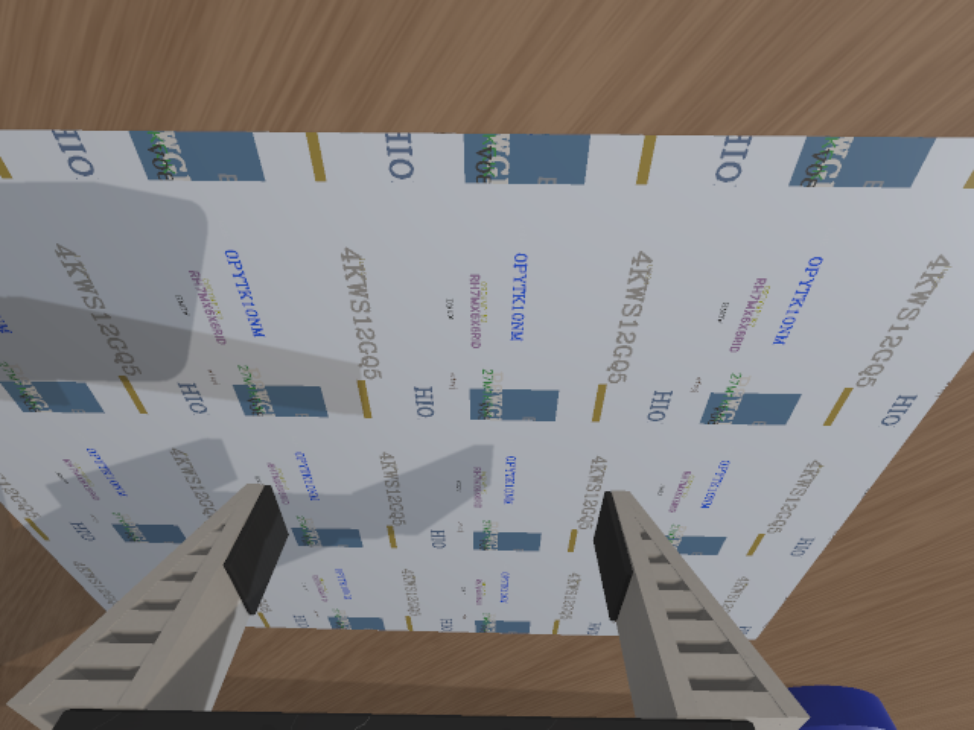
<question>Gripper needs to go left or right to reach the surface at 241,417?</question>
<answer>left</answer>
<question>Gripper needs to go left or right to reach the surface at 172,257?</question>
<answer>left</answer>
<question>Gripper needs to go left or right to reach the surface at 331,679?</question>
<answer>left</answer>
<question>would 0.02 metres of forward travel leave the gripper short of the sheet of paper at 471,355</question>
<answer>yes</answer>
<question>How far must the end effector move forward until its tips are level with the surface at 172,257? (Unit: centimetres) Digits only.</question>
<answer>3.2</answer>
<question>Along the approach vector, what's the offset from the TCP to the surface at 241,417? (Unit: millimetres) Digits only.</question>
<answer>34</answer>
